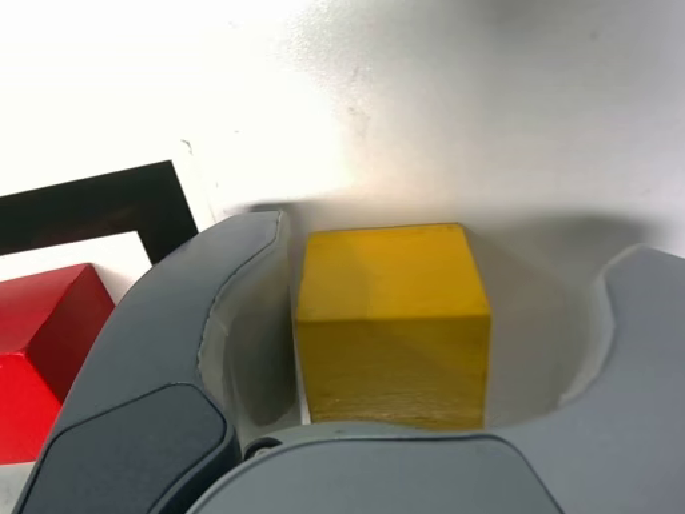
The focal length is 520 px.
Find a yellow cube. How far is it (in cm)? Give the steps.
Position in the image: (394, 323)
Endpoints: (298, 327), (490, 327)
Apparent span = 490 - 298 = 192 px
Physical span ≈ 3.8 cm
Distance from the camera = focal length × physical span / apparent span = 520 × 3.8 / 192 = 10.3 cm
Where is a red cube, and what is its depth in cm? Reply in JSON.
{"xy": [8, 359], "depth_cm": 12.6}
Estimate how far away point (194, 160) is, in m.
0.14
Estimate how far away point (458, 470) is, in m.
0.06
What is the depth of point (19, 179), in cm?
14.5
